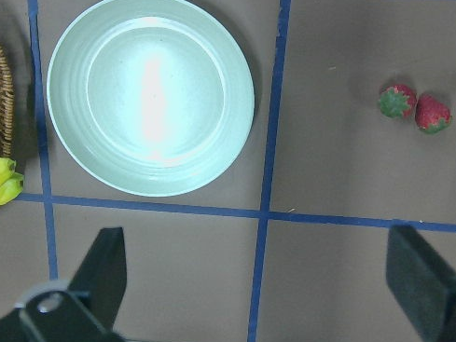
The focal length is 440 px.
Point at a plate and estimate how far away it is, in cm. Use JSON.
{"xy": [151, 88], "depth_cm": 42.5}
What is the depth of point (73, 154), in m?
0.427
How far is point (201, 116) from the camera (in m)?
0.430
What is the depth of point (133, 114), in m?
0.434
